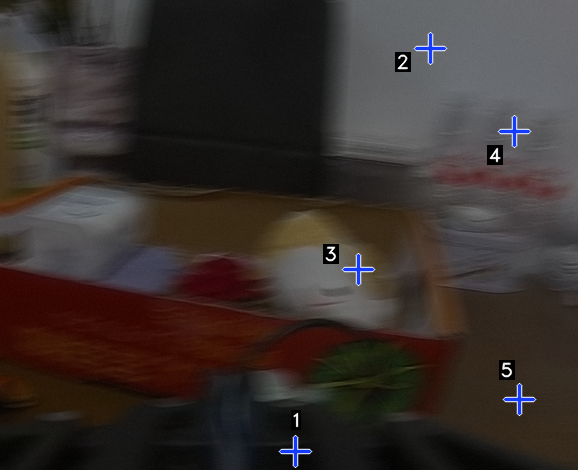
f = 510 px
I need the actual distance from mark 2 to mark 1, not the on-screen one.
~64.8 centimetres
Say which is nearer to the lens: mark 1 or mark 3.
mark 1
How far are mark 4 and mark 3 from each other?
~40.9 centimetres
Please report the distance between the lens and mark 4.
~61.8 centimetres
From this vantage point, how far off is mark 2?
~63.5 centimetres
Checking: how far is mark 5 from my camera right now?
~31.4 centimetres
